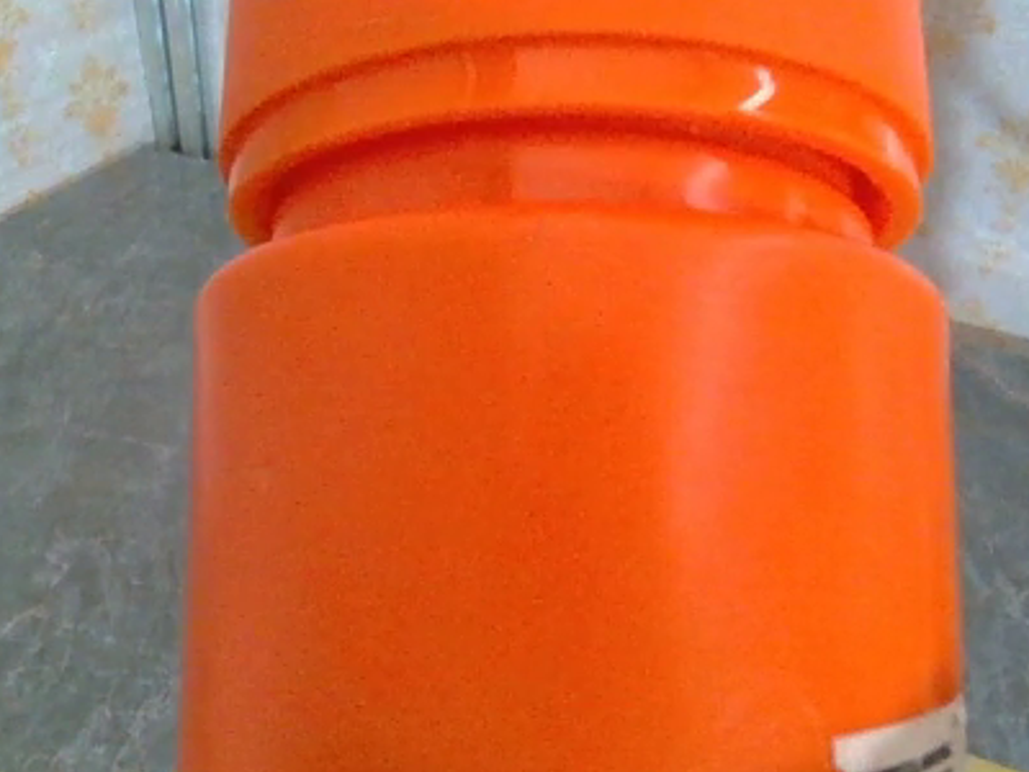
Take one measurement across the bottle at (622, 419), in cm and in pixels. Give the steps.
True span: about 4.7 cm
Edge pixels: (196, 419), (950, 419)
Span in pixels = 950 - 196 = 754 px
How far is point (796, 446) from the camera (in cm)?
5.3
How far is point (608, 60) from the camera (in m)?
0.054
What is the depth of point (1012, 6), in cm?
54.4
